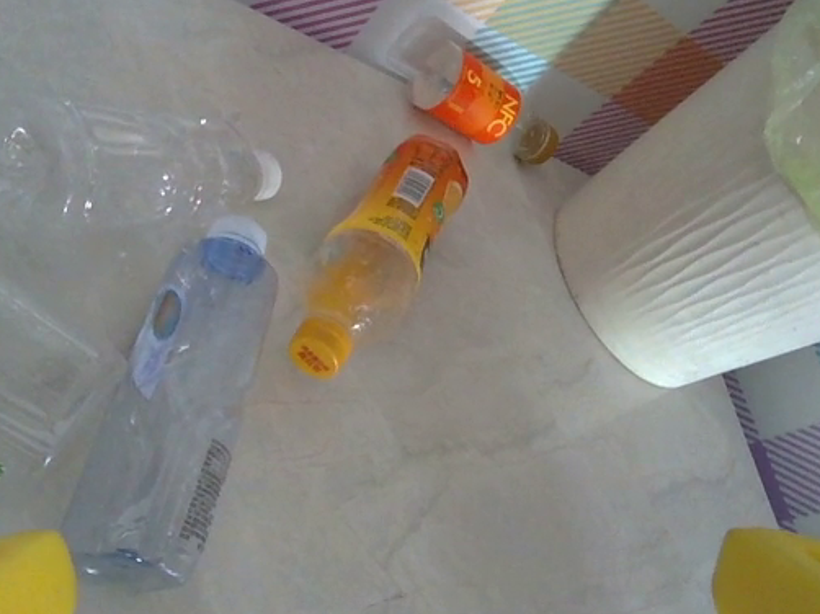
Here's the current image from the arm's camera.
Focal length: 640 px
**Question:** If a tape measure were stretched from the blue-capped bottle near (177, 418) to the orange bottle near (373, 255), which way would it unroll in the image, right or left?
**Answer:** Right

**Question:** If a person looks straight into the lens, is the blue-capped bottle near (177, 418) on their right side relative to the orange bottle near (373, 255)?
**Answer:** Yes

